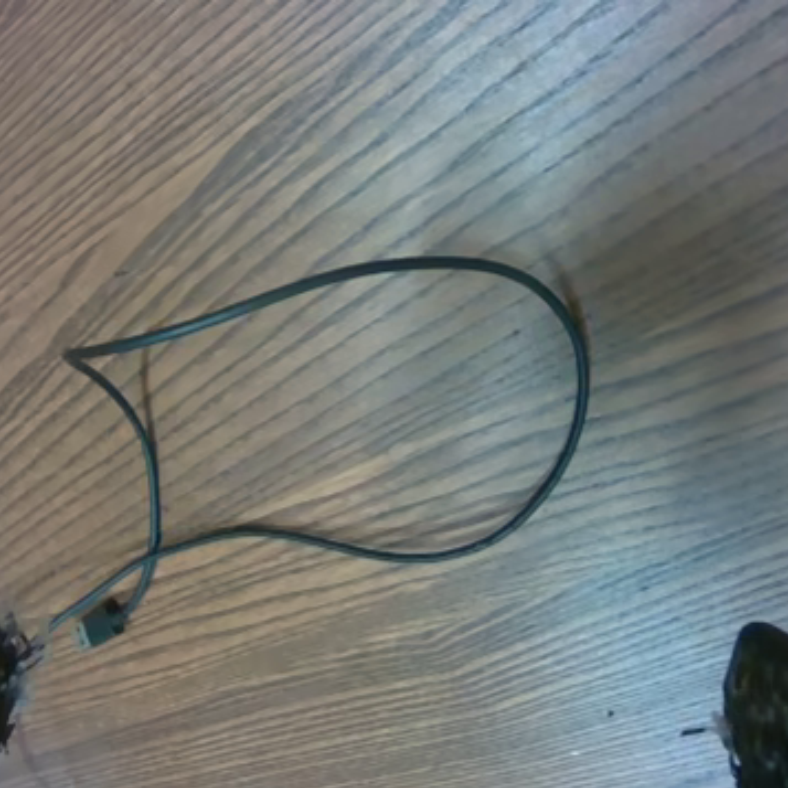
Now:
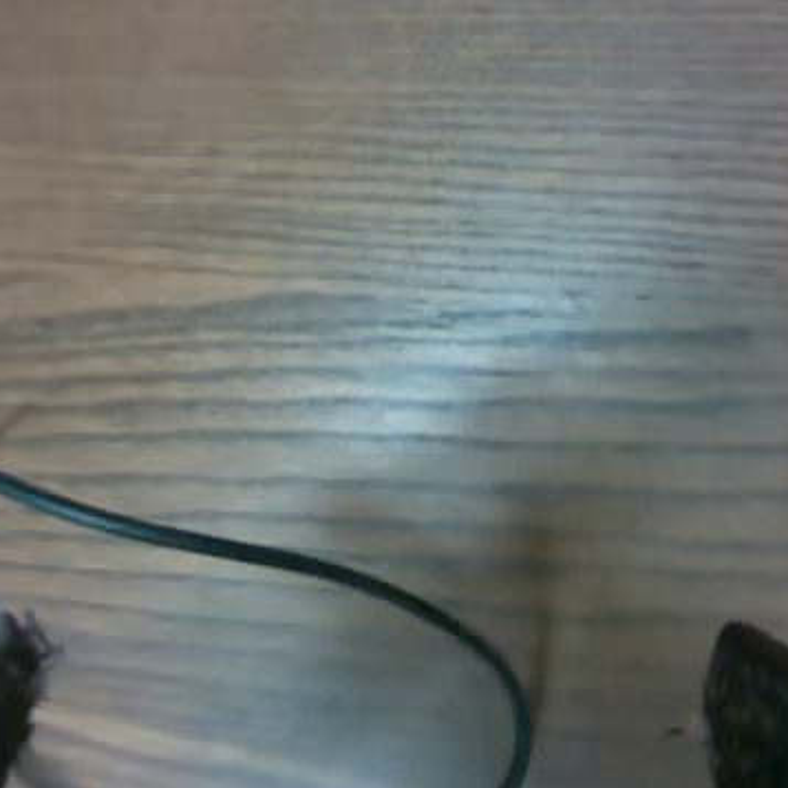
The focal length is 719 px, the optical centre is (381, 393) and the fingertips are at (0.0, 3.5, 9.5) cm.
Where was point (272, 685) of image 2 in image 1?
[402, 391]
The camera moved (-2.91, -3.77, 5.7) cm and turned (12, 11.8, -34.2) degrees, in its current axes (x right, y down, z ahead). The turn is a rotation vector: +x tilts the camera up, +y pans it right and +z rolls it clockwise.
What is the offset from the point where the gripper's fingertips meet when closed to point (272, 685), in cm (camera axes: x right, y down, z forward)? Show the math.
In image 1: (402, 391)
Lens distortion: small
Without the rotation = (402, 391) rotated by (-12, -11.8, 34.2) degrees = (212, 505)
Parallax in y = 505 - 685 = -180 px
Pixels from centre = 505 - 393 = 112 px
Depth = (focal length * move down - pixels from centre * move ahead) / parallax = (719 * (-3.77) - 112 * 5.7) / (-180) = (-2710.63 - 638.4) / (-180) = -3349.03 / (-180) = 18.6 cm
Right of the camera = (x - centre x) * depth / focal length = (272 - 381) * 18.6 / 719 = -2.8 cm
Down from the camera = (y - centre y) * depth / focal length = (685 - 393) * 18.6 / 719 = 7.6 cm
Offset = (right, down, depth) - fingertips = (-2.8, 7.6, 18.6) - (0.0, 3.5, 9.5) = (-2.8, 4.1, 9.1) cm
If I closed now, would that point be between the fingertips? no
